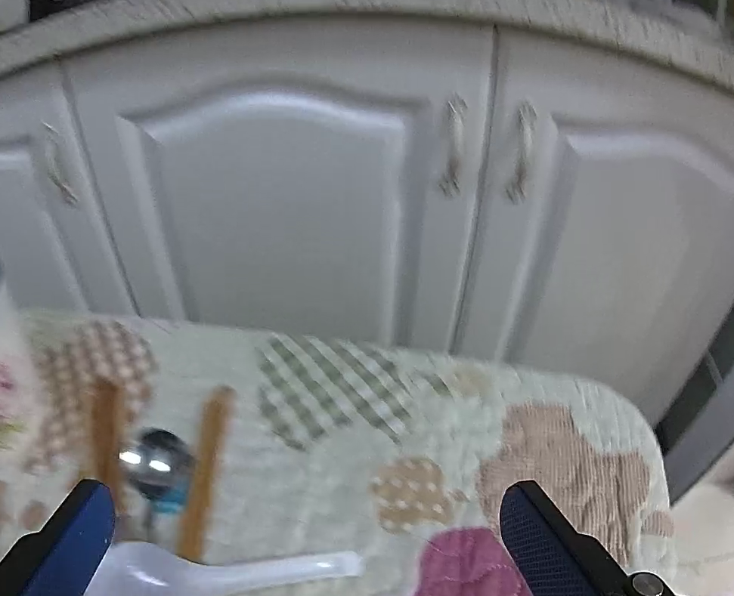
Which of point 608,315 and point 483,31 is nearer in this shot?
point 483,31

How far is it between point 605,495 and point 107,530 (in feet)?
0.881

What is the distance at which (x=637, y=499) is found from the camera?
0.774 ft

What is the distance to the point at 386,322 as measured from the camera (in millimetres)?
606

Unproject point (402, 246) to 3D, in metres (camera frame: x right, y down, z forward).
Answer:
(0.041, -0.059, 0.532)

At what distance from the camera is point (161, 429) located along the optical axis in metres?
0.254

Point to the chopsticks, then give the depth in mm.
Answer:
[206,468], 246 mm

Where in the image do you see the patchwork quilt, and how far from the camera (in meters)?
(448, 423), 0.282 meters

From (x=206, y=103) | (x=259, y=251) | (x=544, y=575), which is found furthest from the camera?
(x=259, y=251)

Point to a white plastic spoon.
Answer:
[206,582]

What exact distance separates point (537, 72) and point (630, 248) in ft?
0.812

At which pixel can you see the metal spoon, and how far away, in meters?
(157,461), 0.234 meters

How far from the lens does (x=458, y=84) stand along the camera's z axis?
409mm

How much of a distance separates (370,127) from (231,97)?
0.461ft

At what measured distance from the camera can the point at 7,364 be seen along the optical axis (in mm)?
221

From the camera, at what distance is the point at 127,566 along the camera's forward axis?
0.591ft

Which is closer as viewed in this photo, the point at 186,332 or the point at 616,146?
the point at 186,332

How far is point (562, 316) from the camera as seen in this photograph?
1.917 feet

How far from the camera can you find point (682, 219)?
0.476 m

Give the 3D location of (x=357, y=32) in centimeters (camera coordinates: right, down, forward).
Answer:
(0.0, -24.5, 37.9)

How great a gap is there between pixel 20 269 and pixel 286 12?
1.747ft
